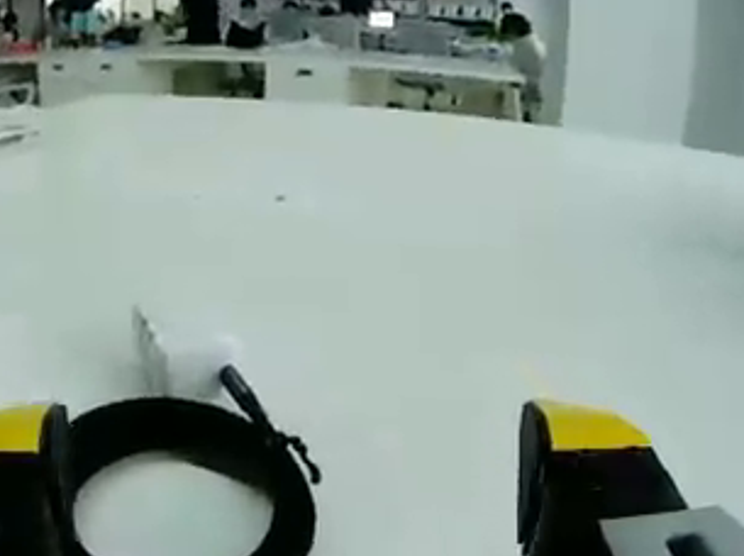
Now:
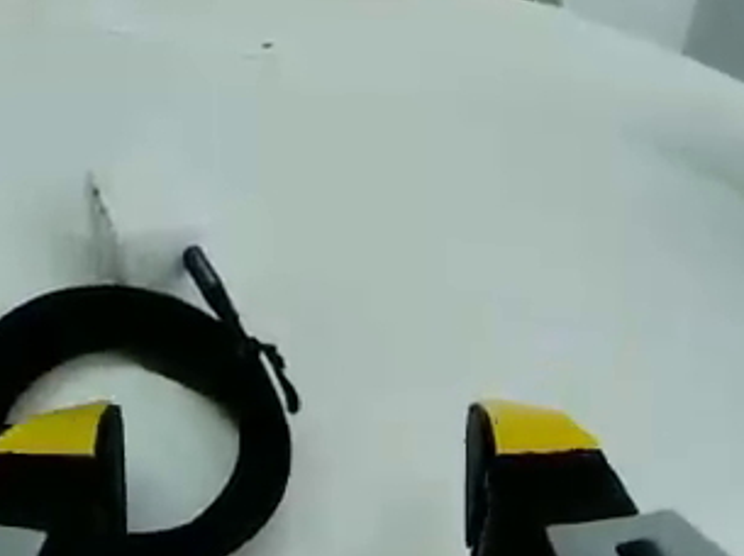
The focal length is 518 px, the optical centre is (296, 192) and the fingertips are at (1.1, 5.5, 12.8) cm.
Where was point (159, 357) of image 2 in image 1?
[199, 452]
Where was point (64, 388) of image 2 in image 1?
[119, 480]
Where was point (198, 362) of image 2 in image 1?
[233, 454]
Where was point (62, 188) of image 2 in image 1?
[110, 323]
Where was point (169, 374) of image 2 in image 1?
[208, 465]
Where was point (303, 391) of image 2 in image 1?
[324, 468]
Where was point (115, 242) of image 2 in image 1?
[165, 367]
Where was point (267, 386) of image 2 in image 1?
[293, 468]
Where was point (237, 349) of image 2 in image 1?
[266, 441]
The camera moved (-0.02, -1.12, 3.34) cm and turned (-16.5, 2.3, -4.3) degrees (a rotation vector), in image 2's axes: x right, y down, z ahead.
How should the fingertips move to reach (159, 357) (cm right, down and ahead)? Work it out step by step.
Match in image 1: (199, 452)
Lens distortion: too large to triangulate
Depth ≈ 15.4 cm
Right of the camera ≈ -4.3 cm
Down from the camera ≈ 5.2 cm
From the fingertips = (right, down, depth) - fingertips = (-4.3, 5.2, 15.4) - (1.1, 5.5, 12.8) = (-5.4, -0.3, 2.6) cm
If I closed now, would that point be between the fingertips? no
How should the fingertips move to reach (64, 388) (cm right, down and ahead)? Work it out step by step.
Match in image 1: (119, 480)
Lens distortion: too large to triangulate
Depth ≈ 14.3 cm
Right of the camera ≈ -7.3 cm
Down from the camera ≈ 6.2 cm
From the fingertips = (right, down, depth) - fingertips = (-7.3, 6.2, 14.3) - (1.1, 5.5, 12.8) = (-8.4, 0.7, 1.5) cm
If I closed now, would that point be between the fingertips? no
